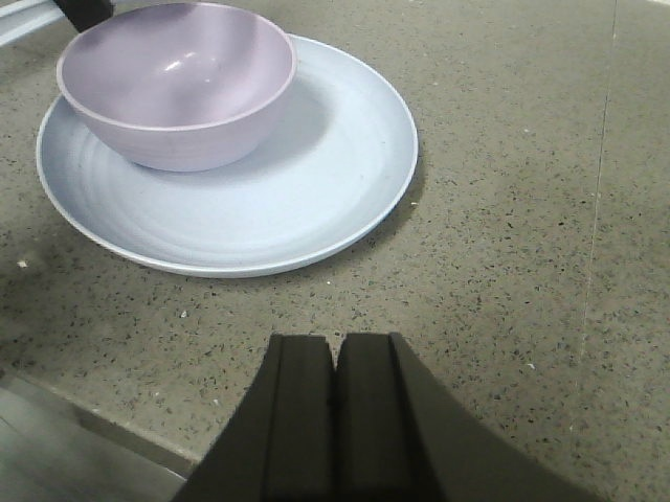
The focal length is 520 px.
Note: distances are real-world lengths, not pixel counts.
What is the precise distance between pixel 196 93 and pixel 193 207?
4.03 inches

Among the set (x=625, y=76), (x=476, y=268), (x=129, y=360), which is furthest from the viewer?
(x=625, y=76)

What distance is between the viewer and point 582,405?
249mm

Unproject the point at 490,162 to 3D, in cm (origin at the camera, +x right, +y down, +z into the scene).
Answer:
(10.6, -4.9, 35.6)

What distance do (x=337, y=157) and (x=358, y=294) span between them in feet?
0.340

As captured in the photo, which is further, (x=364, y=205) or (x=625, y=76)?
(x=625, y=76)

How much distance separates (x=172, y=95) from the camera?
35.6 cm

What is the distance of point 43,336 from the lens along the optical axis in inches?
9.66

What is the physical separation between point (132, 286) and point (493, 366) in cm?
18.7

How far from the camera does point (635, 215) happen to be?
0.335m

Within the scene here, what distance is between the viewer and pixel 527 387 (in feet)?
0.827

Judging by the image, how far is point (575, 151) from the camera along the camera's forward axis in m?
0.373

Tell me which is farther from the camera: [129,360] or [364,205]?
[364,205]

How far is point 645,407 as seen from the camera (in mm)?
252

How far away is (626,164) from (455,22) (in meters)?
0.211

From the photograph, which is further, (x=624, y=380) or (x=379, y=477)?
(x=624, y=380)

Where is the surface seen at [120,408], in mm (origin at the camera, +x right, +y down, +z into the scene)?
(-93, 77, 228)

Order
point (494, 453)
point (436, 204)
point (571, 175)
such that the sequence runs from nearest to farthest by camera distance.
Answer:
point (494, 453)
point (436, 204)
point (571, 175)

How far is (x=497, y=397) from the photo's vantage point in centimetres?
24.8

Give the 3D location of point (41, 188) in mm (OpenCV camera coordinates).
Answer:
(-171, -26, 305)

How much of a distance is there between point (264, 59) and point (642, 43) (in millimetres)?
372

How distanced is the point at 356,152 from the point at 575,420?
198 mm

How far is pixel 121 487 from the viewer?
0.217 m
